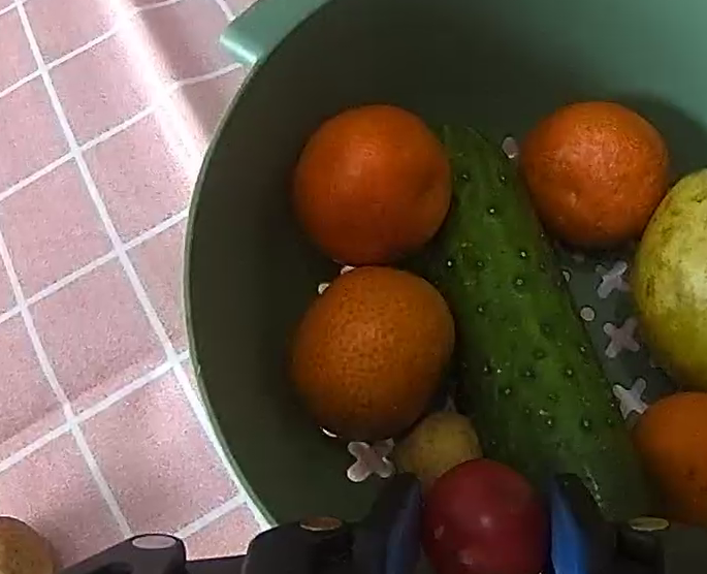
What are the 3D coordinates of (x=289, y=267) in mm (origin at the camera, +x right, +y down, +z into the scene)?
(-17, -5, 200)

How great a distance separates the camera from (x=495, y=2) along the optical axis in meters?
0.210

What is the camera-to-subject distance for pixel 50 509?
0.719 ft

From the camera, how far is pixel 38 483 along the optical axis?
0.222 meters

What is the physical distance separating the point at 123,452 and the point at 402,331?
99 mm

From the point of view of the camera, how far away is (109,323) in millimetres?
241

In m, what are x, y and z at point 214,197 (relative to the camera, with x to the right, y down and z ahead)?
(-0.032, -0.020, 0.171)

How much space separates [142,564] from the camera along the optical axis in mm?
91

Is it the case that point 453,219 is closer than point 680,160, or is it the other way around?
point 453,219

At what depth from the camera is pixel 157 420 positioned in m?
0.228

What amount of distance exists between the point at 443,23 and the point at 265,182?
0.228 feet

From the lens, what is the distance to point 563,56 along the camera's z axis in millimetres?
227

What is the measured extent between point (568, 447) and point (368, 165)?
84 millimetres

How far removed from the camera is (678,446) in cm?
18.3

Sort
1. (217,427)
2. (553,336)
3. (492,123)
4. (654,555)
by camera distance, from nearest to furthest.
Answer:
(654,555), (217,427), (553,336), (492,123)

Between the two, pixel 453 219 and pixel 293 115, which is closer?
pixel 293 115

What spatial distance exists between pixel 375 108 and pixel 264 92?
3.1 centimetres

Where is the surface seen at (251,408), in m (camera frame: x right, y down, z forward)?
(-0.022, 0.026, 0.164)

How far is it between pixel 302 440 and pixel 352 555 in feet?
0.255

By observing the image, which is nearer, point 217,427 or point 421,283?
point 217,427

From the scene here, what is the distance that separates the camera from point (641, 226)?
0.219m

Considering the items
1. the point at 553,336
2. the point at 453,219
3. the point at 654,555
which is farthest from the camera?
the point at 453,219

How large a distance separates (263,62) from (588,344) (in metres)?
0.109
